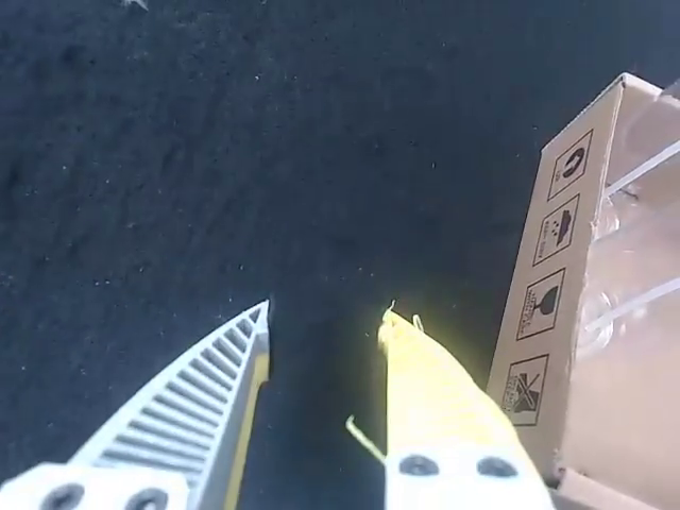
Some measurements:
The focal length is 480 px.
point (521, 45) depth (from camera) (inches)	10.3
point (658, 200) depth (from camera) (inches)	9.2
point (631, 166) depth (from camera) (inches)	8.0
